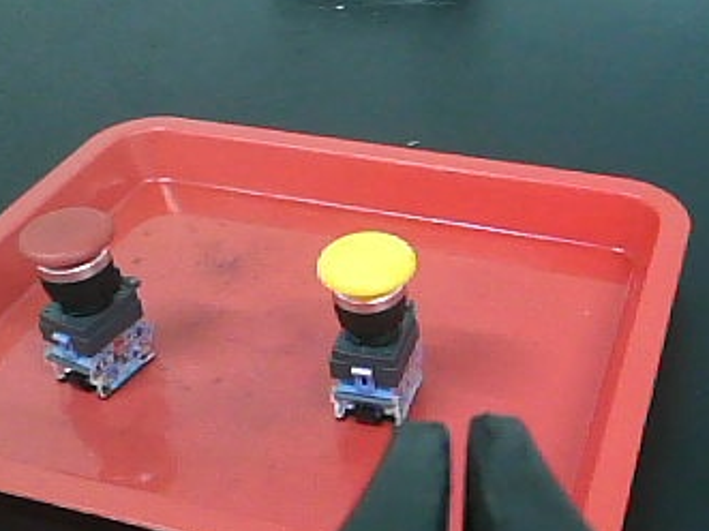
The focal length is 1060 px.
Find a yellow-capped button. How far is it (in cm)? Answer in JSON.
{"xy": [363, 266], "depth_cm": 41.2}
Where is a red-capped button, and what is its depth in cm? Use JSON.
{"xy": [67, 236], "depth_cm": 43.3}
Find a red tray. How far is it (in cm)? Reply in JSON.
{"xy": [549, 268], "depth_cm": 53.2}
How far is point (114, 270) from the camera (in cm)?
44.6
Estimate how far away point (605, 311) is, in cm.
50.3
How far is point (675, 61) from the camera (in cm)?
71.9
